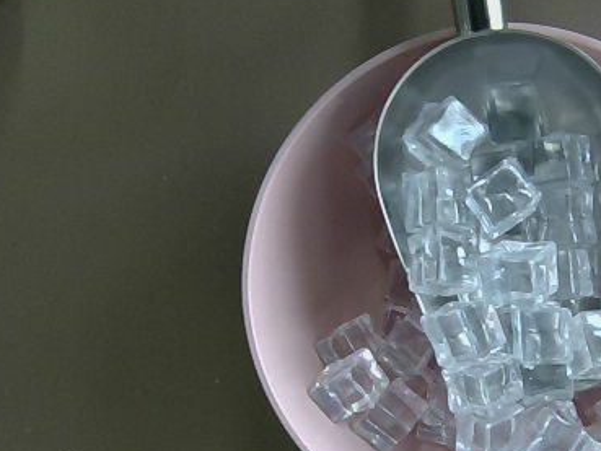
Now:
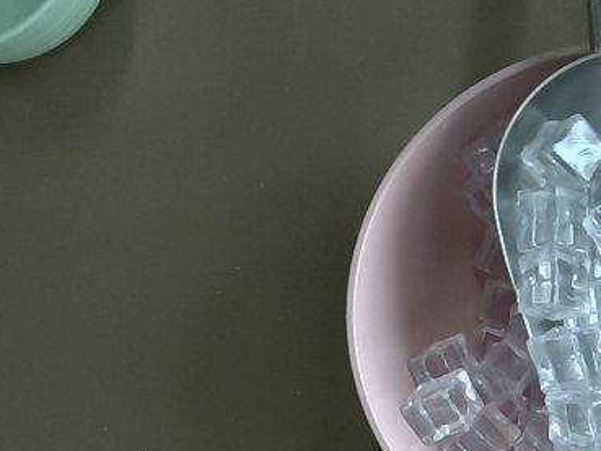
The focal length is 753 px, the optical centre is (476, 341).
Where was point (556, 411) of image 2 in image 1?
[454, 383]
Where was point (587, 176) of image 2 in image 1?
[464, 155]
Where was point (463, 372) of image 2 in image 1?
[367, 350]
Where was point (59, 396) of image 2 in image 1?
out of view
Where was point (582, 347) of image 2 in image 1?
[471, 321]
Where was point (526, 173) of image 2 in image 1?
[411, 155]
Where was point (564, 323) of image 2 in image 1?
[459, 297]
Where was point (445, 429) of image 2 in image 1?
[353, 407]
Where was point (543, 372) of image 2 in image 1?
[439, 346]
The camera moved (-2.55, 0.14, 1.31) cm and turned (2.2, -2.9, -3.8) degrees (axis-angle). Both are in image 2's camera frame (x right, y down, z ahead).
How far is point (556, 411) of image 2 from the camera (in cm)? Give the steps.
Same point in image 1: (454, 383)
Lens distortion: small
Corrected for the turn = (454, 383) rotated by (-2.2, 2.9, 3.8) degrees = (488, 412)
Shift in x = 488 − 556 = -68 px
Pixels from centre = 488 − 476 = 12 px
Depth = (focal length × move right − pixels from centre × move ahead) / shift = (753 × (-2.55) − 12 × 1.31) / (-68) = (-1920.15 − 15.72) / (-68) = -1935.87 / (-68) = 28.5 cm
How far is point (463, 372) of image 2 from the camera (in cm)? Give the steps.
Same point in image 1: (367, 350)
Lens distortion: small
Corrected for the turn = (367, 350) rotated by (-2.2, 2.9, 3.8) degrees = (404, 373)
Shift in x = 404 − 463 = -59 px
Pixels from centre = 404 − 476 = -72 px
Depth = (focal length × move right − pixels from centre × move ahead) / shift = (753 × (-2.55) − (-72) × 1.31) / (-59) = (-1920.15 − (-94.32)) / (-59) = -1825.83 / (-59) = 30.9 cm
